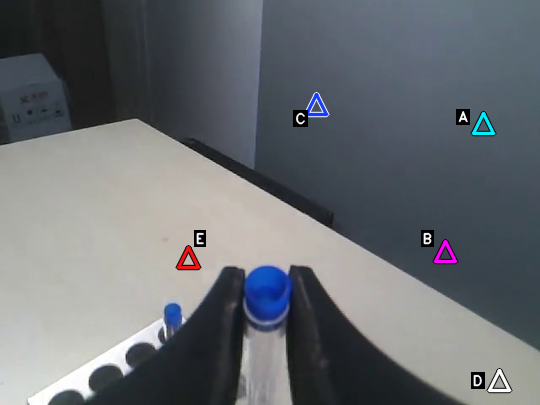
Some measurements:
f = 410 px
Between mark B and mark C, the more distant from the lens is mark C.
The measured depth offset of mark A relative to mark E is 6.7 inches.
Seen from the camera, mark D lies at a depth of 15.9 inches.
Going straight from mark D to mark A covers 16.7 inches.
